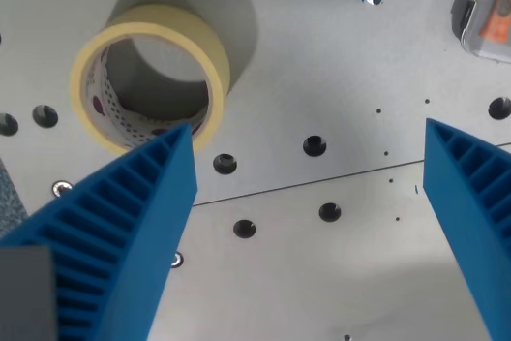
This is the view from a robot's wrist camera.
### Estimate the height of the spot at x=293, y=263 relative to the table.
~0.000 m

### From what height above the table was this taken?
~0.398 m

